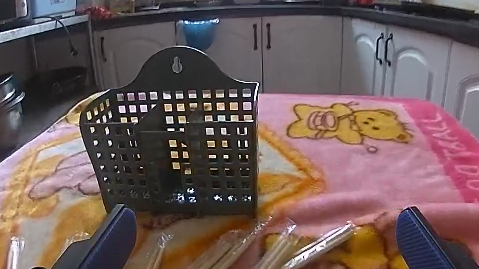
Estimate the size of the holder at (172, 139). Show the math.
True size ≈ 17.5 cm
Opposite edges: (168, 212), (169, 47)
Apparent size = √((169 − 168)² + (212 − 47)²) = 165 px
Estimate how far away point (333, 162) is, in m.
0.420
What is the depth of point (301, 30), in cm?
153.0
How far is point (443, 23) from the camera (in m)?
0.776
